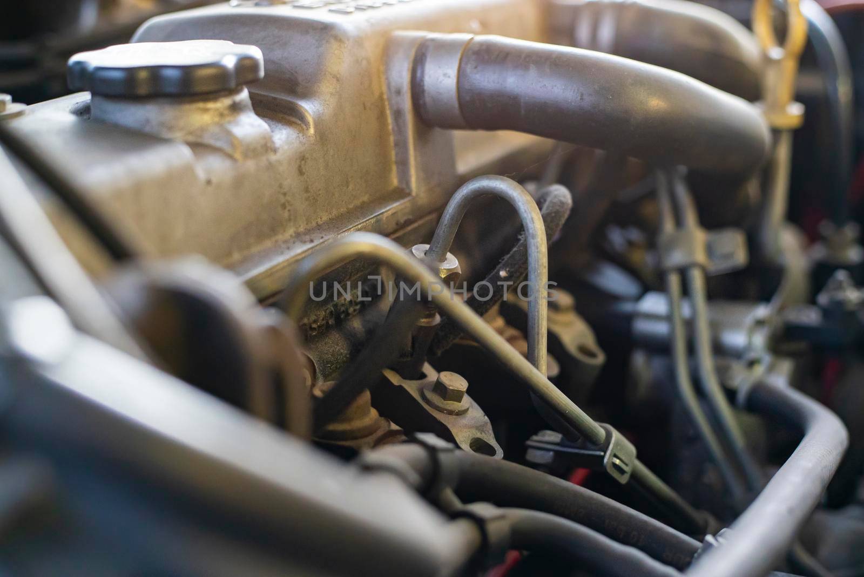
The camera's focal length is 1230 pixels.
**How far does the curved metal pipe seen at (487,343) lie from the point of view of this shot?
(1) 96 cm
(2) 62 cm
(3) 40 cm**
3

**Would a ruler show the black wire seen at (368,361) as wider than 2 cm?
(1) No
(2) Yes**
1

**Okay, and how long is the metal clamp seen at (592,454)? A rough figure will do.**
4 cm

